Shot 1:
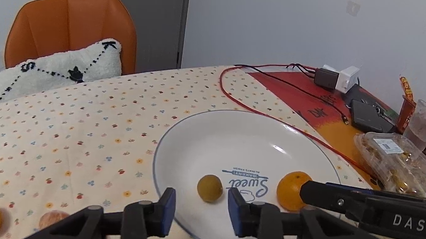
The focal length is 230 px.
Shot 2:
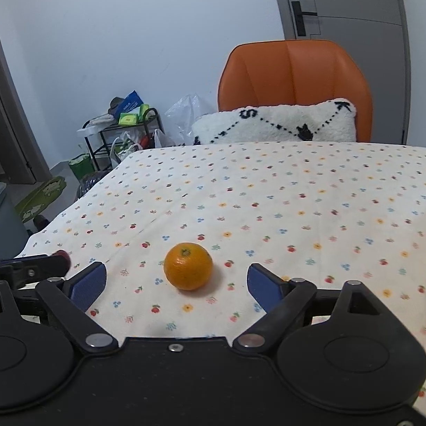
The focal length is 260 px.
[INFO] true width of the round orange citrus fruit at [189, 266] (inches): 1.5
